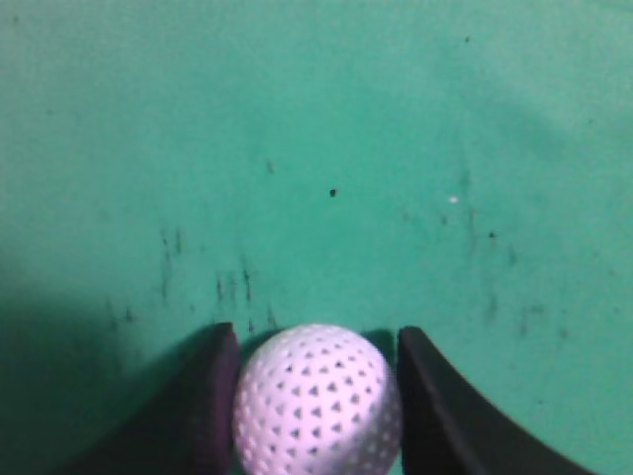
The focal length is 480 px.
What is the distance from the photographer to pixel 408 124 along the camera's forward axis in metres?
0.122

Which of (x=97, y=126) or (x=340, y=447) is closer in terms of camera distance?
(x=340, y=447)

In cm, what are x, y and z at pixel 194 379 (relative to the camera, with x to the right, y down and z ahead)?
(-2.3, 2.9, 8.9)

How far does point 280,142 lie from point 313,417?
6.4 centimetres

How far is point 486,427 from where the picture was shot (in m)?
0.076

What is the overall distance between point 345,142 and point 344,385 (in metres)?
0.058

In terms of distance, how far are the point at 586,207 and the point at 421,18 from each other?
0.065 meters

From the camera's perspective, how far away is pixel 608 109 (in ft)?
0.405

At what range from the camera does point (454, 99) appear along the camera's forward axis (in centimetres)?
12.2

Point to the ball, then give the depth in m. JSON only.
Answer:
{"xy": [316, 401], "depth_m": 0.100}

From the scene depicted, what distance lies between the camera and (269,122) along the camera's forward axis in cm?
12.1

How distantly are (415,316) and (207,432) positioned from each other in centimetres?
6.9

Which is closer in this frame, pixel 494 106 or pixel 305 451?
pixel 305 451

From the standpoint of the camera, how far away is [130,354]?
0.132m

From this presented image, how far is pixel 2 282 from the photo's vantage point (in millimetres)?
127

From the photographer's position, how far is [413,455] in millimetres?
97

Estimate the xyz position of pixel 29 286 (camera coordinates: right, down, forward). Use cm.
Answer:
(-7.5, 1.7, 12.8)

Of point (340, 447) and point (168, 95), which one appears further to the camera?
point (168, 95)
